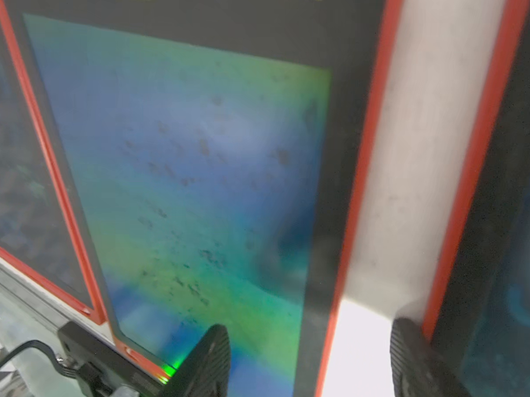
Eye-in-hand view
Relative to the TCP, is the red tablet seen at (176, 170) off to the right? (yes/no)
No.

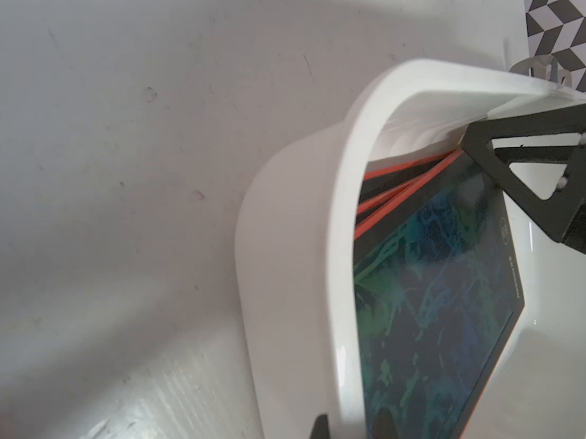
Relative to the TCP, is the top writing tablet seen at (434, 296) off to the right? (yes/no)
Yes.

